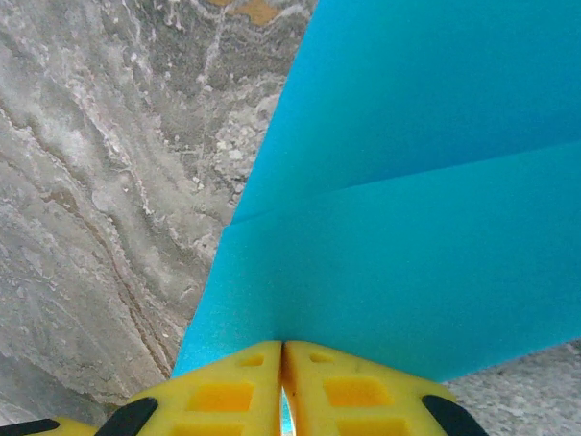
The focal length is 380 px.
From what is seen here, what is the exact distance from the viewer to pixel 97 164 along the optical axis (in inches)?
3.84

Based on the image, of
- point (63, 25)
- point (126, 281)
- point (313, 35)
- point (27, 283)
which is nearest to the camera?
point (313, 35)

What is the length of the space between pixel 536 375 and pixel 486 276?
0.077ft

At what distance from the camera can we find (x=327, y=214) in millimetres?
72

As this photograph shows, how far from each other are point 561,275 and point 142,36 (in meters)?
0.091

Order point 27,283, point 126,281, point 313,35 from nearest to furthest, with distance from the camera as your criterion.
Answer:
point 313,35 → point 126,281 → point 27,283

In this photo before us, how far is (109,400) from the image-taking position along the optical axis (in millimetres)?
137

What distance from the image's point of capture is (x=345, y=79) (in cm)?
6.3

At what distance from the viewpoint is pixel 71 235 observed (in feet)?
0.369

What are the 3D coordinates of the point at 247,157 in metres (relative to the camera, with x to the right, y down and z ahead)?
(-0.009, -0.013, 0.079)

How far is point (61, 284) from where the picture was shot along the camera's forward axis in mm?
124

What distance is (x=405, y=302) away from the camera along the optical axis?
7.1cm

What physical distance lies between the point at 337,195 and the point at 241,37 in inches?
1.37

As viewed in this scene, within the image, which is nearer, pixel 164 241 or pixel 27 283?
pixel 164 241

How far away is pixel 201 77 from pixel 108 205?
47mm

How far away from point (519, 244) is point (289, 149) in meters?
0.043

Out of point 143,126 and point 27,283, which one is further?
point 27,283

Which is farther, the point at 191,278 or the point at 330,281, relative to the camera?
the point at 191,278

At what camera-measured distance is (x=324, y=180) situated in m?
0.071

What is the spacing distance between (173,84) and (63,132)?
40mm

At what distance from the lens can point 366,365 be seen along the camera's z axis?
2.96 inches

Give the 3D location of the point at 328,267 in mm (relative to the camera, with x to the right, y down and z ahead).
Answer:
(8, 10, 75)

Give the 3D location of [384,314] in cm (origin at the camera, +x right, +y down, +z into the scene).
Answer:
(1.8, 1.9, 7.3)
